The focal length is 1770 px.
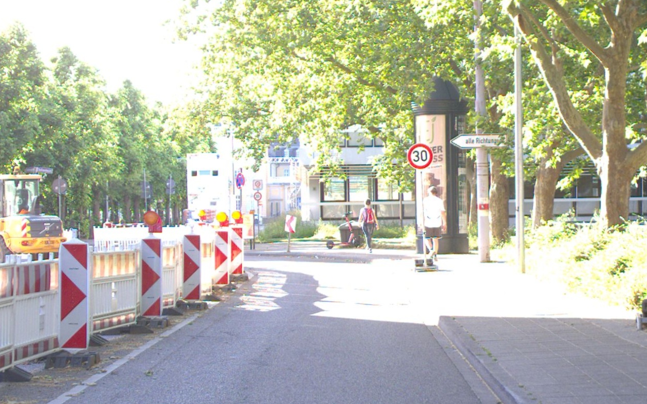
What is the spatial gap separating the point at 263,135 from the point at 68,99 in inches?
443

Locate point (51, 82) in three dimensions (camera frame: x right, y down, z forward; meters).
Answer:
(-11.91, -5.18, 78.14)

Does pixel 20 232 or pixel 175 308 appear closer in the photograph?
pixel 175 308

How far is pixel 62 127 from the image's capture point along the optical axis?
76384 millimetres

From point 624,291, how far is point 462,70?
28135 millimetres

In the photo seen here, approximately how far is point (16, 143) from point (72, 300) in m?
51.7

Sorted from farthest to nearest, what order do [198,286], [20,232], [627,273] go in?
[20,232] → [198,286] → [627,273]

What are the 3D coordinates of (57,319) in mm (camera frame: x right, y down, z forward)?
(-2511, 1104, 16798)

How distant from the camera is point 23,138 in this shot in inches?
2687

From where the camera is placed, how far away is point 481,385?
1579cm

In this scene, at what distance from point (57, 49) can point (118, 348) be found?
58.8m

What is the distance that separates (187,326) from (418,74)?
21804mm

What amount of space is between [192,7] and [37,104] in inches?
751

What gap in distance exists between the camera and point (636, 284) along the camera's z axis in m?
25.3

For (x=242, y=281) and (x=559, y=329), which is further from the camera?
(x=242, y=281)

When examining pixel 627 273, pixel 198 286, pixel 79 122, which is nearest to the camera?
pixel 627 273

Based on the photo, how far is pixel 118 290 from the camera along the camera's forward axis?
20.5m

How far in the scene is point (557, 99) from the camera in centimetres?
3950

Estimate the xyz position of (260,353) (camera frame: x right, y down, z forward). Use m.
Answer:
(-0.69, 1.66, 19.51)

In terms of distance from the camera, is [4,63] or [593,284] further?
[4,63]

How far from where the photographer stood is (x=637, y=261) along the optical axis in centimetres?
2585

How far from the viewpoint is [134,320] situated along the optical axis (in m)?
21.4

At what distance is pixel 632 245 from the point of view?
1085 inches
